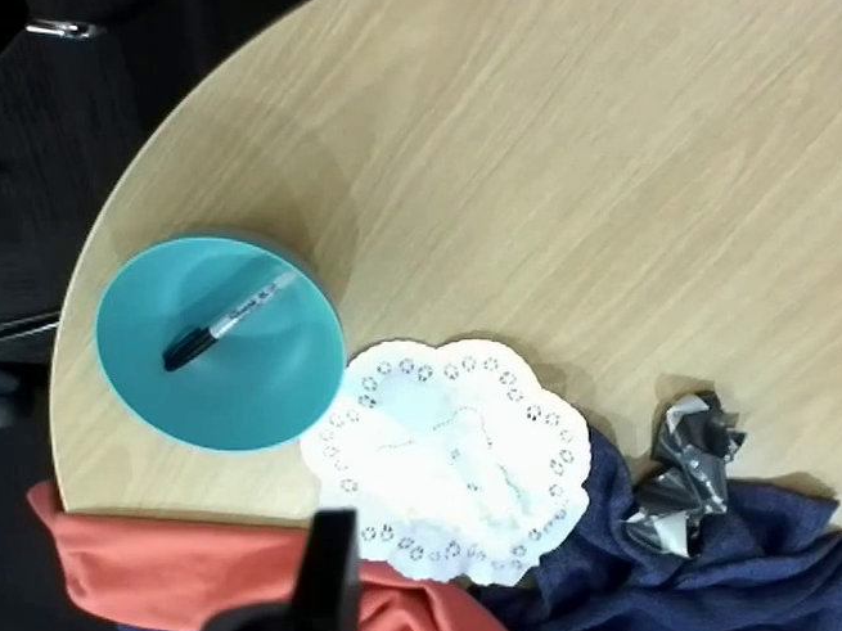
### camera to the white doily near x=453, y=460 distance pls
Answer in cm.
77.8 centimetres

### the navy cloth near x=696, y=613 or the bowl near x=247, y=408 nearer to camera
The bowl

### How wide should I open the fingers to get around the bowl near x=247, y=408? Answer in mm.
172 millimetres

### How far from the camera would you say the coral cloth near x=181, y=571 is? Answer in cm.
81.7 centimetres

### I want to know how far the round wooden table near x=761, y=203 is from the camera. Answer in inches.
25.7 inches

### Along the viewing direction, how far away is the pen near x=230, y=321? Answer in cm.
65.3 centimetres

